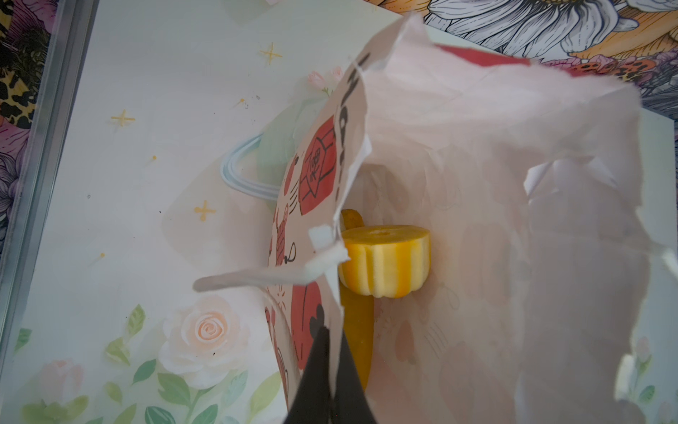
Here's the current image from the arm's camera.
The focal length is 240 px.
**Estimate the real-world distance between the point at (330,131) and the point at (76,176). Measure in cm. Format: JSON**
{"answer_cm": 33.6}

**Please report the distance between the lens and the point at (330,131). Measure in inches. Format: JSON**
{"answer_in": 3.4}

